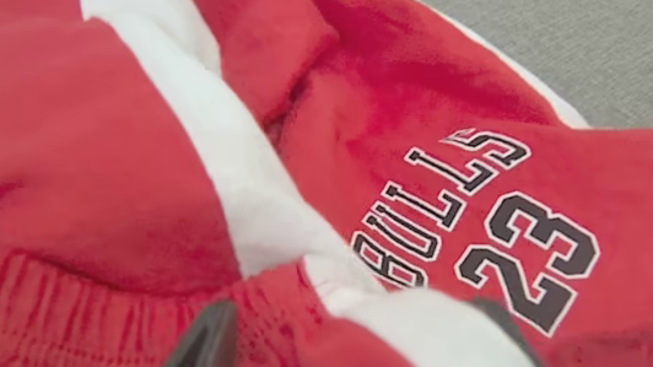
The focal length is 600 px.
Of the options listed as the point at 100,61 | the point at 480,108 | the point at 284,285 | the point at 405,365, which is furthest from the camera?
the point at 480,108

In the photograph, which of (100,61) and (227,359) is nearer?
(227,359)

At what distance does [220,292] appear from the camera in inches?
4.54

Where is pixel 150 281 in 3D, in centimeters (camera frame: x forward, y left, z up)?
(11.6, 3.4, -1.9)

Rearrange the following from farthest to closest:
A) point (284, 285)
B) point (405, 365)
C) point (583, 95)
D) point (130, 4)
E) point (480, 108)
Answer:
point (583, 95), point (480, 108), point (130, 4), point (284, 285), point (405, 365)

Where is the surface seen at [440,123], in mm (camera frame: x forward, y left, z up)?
(195, -36, 18)

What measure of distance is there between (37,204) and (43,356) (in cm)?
2.9

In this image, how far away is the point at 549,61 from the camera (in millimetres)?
243

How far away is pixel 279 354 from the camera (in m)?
0.103

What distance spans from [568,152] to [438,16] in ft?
0.210

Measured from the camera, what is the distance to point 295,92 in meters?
0.196

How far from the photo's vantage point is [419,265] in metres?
0.164

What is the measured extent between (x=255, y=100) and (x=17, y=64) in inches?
2.70

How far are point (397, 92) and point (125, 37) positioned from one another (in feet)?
0.306

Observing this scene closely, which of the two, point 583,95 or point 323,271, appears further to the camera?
point 583,95

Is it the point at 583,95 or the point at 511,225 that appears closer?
the point at 511,225

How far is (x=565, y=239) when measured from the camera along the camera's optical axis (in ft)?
0.551

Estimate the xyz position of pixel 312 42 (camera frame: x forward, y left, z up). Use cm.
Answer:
(20.2, 0.4, 4.4)

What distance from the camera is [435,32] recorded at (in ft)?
0.668

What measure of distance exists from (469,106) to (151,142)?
11.2cm

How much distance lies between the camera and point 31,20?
0.472 ft

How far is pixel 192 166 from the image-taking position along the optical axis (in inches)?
4.65

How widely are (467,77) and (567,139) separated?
0.123ft
